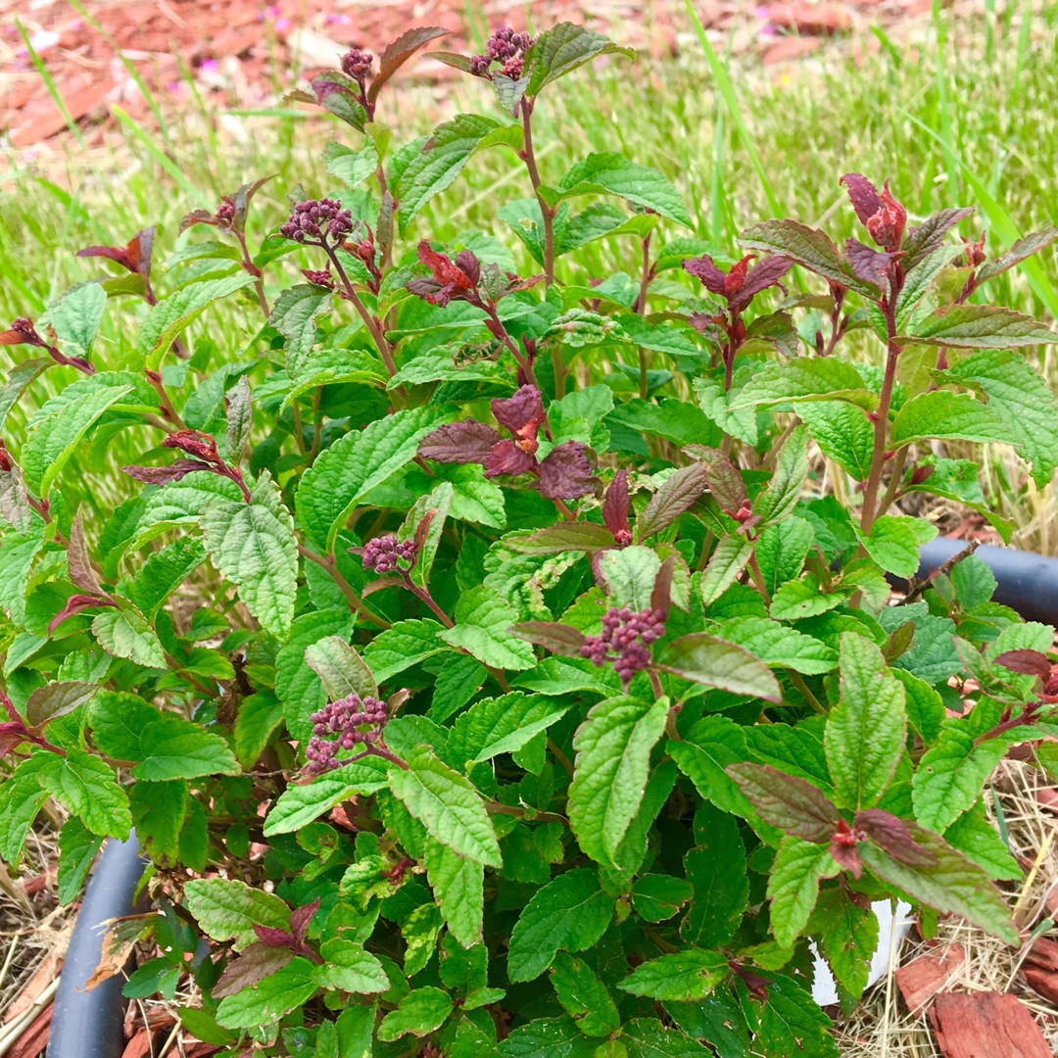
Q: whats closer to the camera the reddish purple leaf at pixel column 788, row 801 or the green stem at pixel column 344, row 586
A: reddish purple leaf
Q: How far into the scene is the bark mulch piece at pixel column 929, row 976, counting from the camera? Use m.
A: 0.769
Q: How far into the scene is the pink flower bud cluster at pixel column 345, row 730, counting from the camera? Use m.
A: 0.550
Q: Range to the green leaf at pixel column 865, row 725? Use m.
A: 0.559
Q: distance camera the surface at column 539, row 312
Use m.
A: 0.706
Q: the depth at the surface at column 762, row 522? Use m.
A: 0.607
